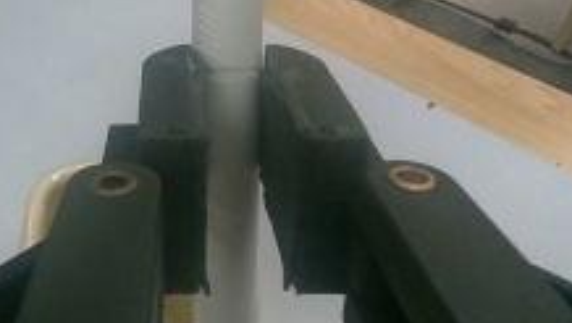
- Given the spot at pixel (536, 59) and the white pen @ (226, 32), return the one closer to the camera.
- The white pen @ (226, 32) is closer.
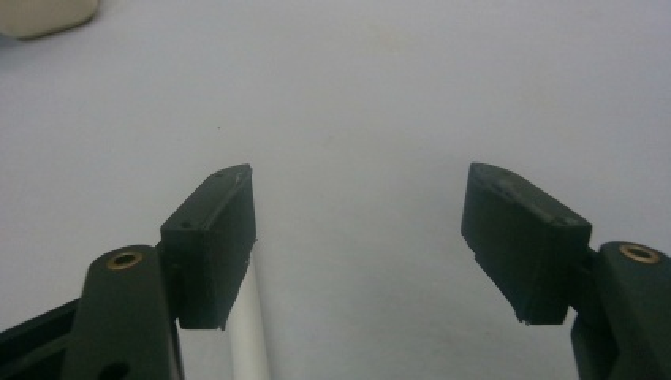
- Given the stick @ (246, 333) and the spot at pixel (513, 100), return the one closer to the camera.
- The stick @ (246, 333) is closer.
